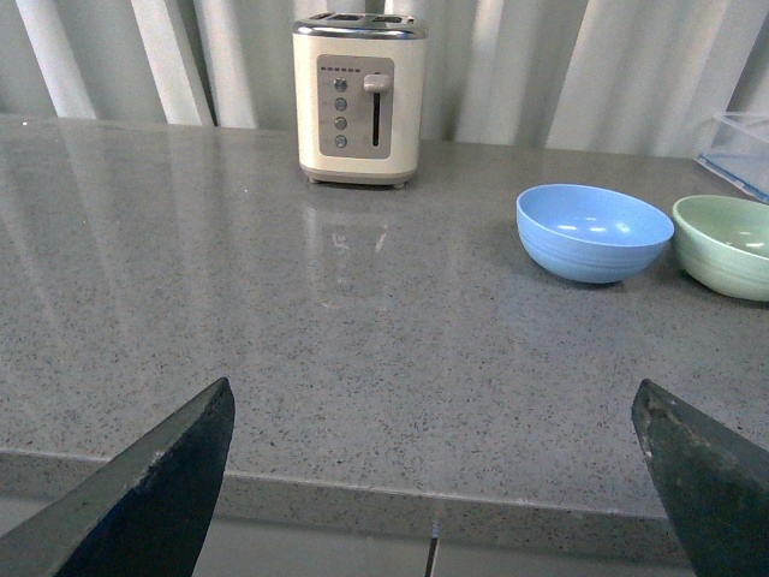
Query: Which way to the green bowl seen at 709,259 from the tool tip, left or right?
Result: right
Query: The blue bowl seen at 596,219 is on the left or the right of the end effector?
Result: right
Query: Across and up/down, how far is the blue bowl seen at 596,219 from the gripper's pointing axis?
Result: 20.4 centimeters to the right, 10.3 centimeters down
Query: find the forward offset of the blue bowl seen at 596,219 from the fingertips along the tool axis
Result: 37.4 centimeters
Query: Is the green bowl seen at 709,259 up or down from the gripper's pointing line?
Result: down
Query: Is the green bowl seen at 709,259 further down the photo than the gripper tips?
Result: no
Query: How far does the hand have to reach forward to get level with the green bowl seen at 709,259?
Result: 28.1 centimeters
